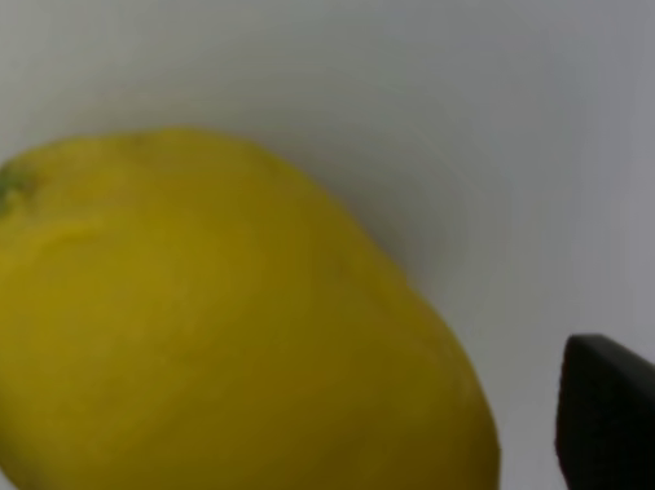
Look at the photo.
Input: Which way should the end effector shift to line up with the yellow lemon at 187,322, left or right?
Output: left
